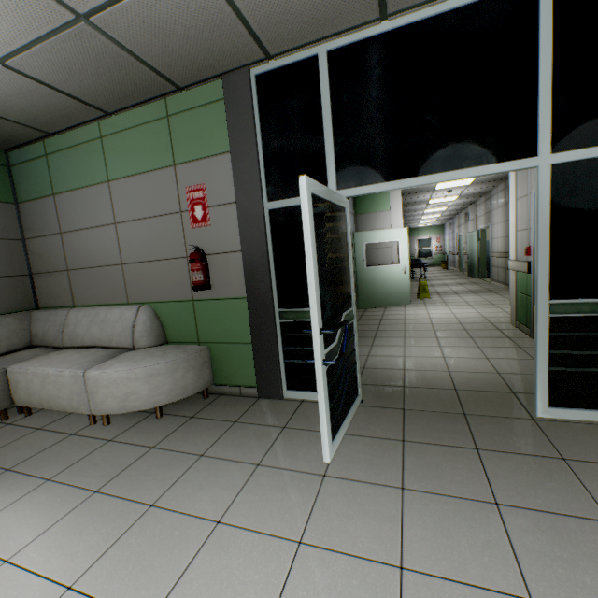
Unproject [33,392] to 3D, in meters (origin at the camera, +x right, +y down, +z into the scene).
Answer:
(-2.82, 1.00, 3.18)

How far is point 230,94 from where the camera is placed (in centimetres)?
291

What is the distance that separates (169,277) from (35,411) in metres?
2.20

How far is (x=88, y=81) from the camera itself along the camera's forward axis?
2805mm

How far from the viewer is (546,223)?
226 centimetres

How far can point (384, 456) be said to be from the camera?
2.16 m

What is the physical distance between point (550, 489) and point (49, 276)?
18.8 feet

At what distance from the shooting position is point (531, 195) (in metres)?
4.21

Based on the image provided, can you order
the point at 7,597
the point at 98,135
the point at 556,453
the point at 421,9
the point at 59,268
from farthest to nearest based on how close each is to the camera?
1. the point at 59,268
2. the point at 98,135
3. the point at 421,9
4. the point at 556,453
5. the point at 7,597

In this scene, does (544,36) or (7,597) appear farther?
(544,36)

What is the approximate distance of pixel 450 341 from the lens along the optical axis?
4656 millimetres

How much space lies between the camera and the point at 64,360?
3213mm

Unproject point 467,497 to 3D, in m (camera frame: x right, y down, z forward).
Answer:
(0.98, 1.16, 1.74)

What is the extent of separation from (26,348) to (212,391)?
2788 mm

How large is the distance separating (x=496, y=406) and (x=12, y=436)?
4.61m

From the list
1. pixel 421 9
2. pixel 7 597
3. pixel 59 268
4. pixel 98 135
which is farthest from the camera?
pixel 59 268

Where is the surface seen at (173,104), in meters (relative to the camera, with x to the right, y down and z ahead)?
(-1.33, -2.06, 3.16)

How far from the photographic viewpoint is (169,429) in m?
2.81

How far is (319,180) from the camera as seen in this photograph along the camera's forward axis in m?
2.81

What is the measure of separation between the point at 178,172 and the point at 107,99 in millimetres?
980

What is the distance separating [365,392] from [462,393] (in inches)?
37.2

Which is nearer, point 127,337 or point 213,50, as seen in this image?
point 213,50
